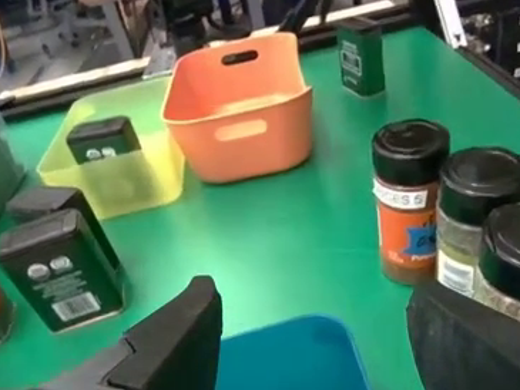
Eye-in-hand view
What's the along-axis gap between the gripper tips and the blue tray at (295, 386)? In meters, please. Reply in plain English.
Answer: 0.110 m or so.
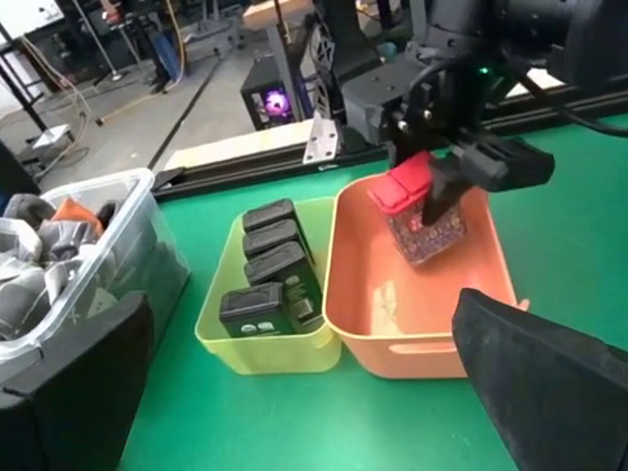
What's the along-axis gap between the gripper tips and the orange tray at (357, 321)? In meters, please. Reply in plain English.
Answer: 0.254 m or so.
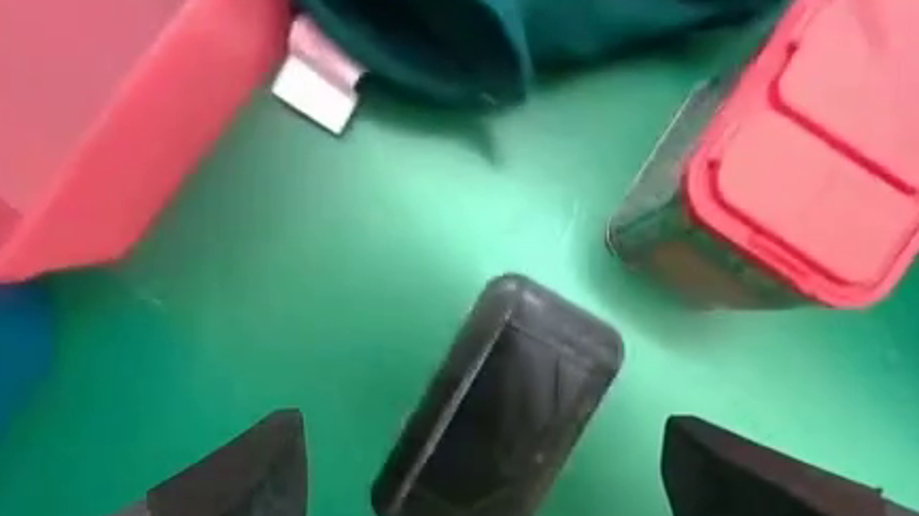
What's the along-axis gap between the gripper tips and the dark rectangular spice container at (497, 423)? In meters, please. Reply in plain English.
Answer: 0.026 m or so.
